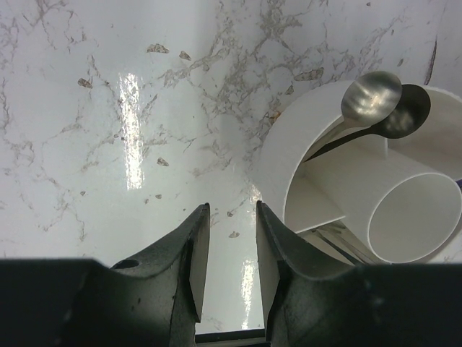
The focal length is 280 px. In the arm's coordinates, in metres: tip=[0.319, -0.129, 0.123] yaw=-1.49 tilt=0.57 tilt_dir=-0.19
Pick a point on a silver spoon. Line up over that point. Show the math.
Silver spoon: pixel (371, 97)
Where the gripper would land: (212, 154)
Offset right in the picture ≈ 0.076 m
Offset up in the picture ≈ 0.056 m
Picture right, in the arm's axes = (cos(yaw), sin(yaw)) = (cos(-1.49), sin(-1.49)) = (0.081, -0.997)
Picture up, in the arm's axes = (-sin(yaw), cos(yaw)) = (0.997, 0.081)
Move = offset right × picture right + offset up × picture up = 0.076 × (0.081, -0.997) + 0.056 × (0.997, 0.081) = (0.062, -0.071) m
Target = tip + move = (0.319, -0.129) + (0.062, -0.071) = (0.381, -0.200) m
Distance to move = √(0.062² + (-0.071)²) = 0.094 m
Lined up before moving (within 0.02 m)? 0.094 ≥ 0.02, so no
